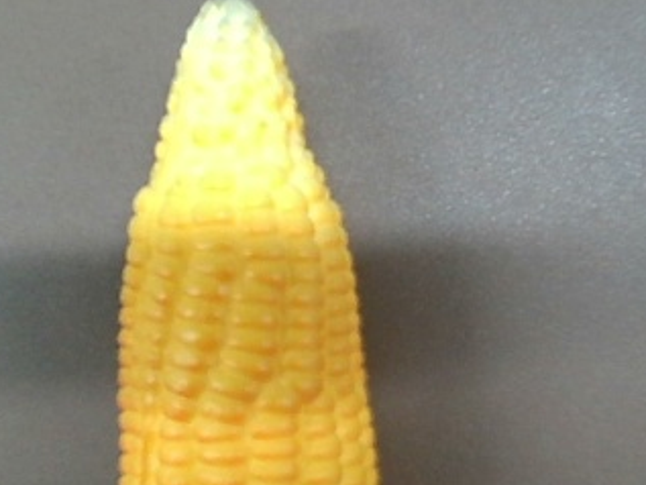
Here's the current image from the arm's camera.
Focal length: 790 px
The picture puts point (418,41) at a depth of 153 mm.
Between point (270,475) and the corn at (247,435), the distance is 8 mm.
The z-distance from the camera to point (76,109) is 160 mm.
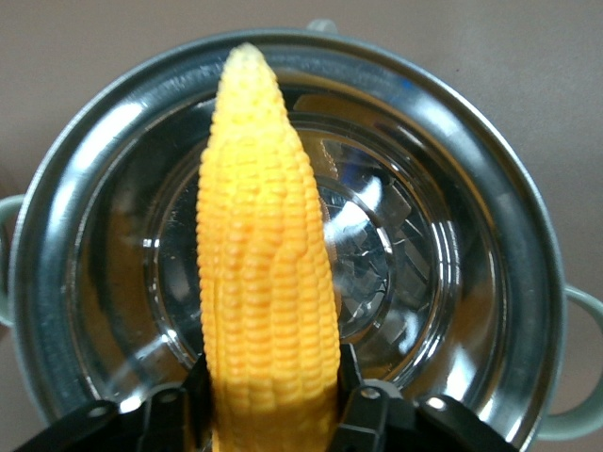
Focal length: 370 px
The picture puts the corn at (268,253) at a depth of 125 mm.
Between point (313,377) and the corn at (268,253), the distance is 47 mm.
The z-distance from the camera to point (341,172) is 222 mm.
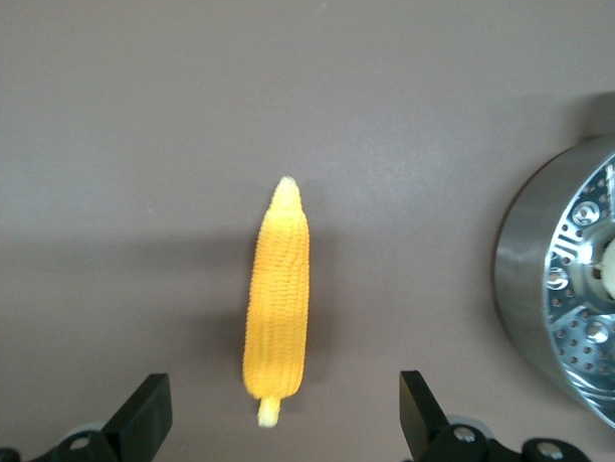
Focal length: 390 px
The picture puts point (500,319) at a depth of 335 mm.
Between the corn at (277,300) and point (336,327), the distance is 68 mm.
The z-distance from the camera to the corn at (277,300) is 301 mm.
